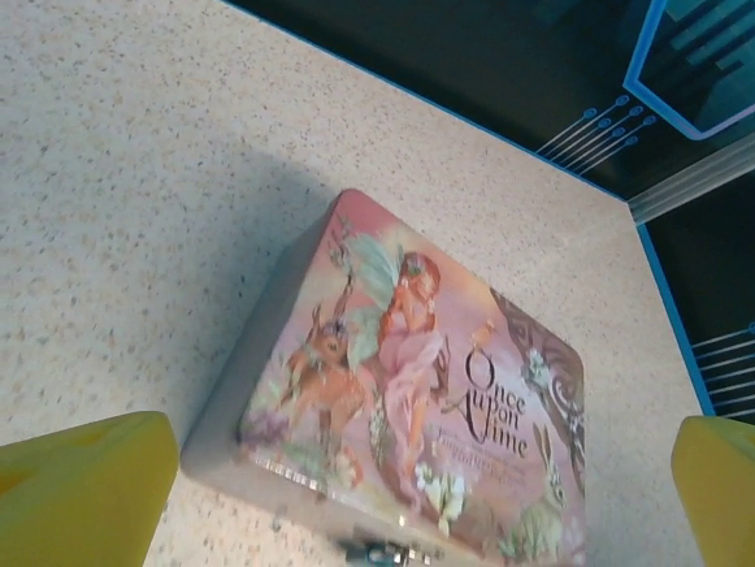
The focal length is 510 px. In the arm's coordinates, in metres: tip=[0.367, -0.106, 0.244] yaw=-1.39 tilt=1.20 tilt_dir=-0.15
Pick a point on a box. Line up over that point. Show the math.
Box: at (391, 405)
Spot straight below the gripper: (111, 535)
Gap right in the image ≈ 0.100 m
Gap up in the image ≈ 0.065 m
Image right, in the arm's axes = (cos(yaw), sin(yaw)) = (cos(-1.39), sin(-1.39)) = (0.180, -0.984)
Image up, in the arm's axes = (-sin(yaw), cos(yaw)) = (0.984, 0.180)
Move = gap right * image right + gap up * image up = 0.100 * (0.180, -0.984) + 0.065 * (0.984, 0.180) = (0.082, -0.087) m
New position = tip + move = (0.367, -0.106) + (0.082, -0.087) = (0.449, -0.193) m
Length of the move = sqrt(0.082^2 + (-0.087)^2) = 0.120 m
Lined up already (within 0.02 m)? 0.120 >= 0.02, so no
